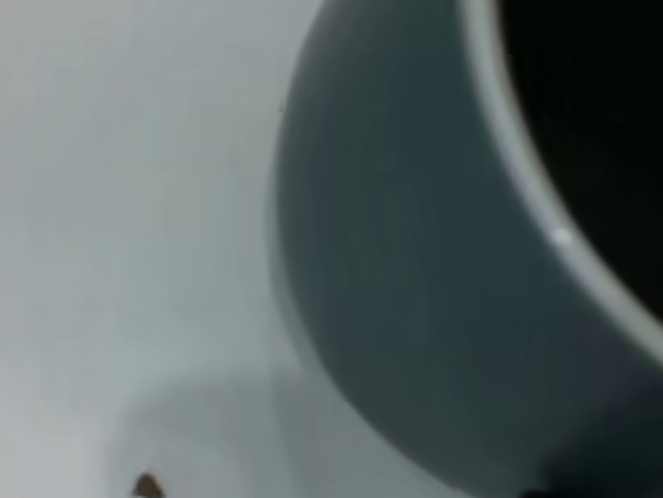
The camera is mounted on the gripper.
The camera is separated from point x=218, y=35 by 0.18 meters.
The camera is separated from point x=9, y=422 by 0.17 meters.
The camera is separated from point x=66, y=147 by 0.18 meters.
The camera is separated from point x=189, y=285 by 0.18 meters.
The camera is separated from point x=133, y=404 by 0.17 meters.
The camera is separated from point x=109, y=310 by 0.17 meters.
